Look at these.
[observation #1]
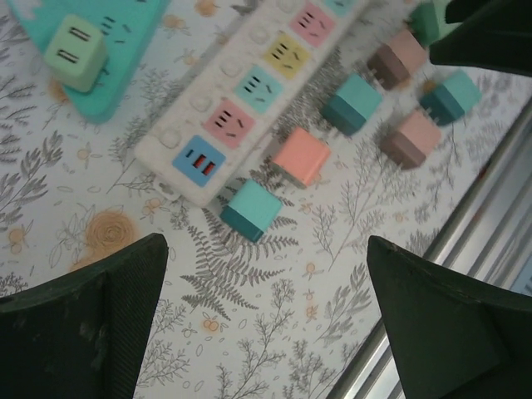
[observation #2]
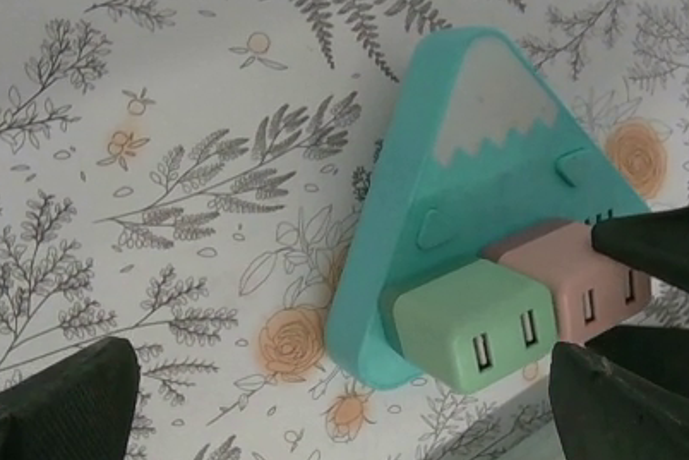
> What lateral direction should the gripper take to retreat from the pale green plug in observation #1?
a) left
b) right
b
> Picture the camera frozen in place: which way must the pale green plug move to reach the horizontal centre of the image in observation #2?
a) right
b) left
b
